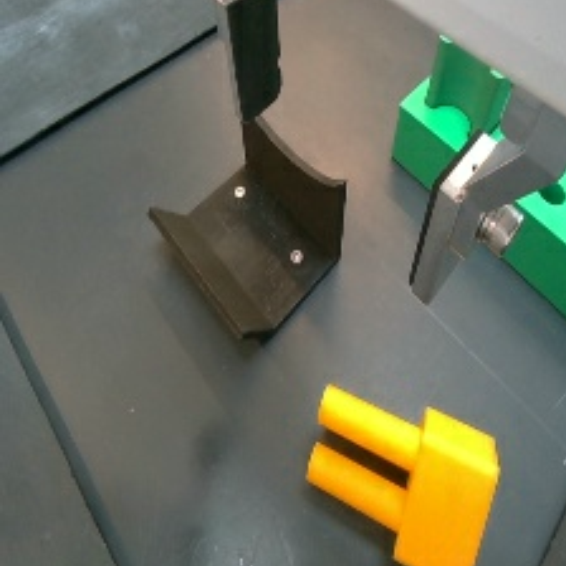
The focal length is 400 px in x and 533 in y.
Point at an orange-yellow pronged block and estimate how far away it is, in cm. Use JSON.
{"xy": [438, 521], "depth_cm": 21.4}
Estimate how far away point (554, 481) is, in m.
0.27
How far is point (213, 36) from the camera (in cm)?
48.7
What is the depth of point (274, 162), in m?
0.34
